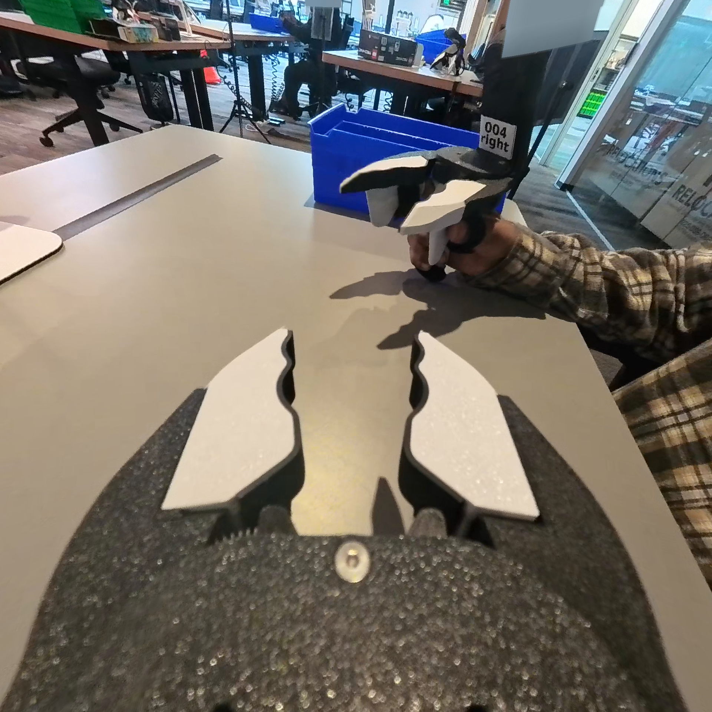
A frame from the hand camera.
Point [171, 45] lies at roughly 176.7 centimeters from the camera.
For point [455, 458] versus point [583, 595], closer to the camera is point [583, 595].
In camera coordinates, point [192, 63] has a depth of 204.2 centimeters.
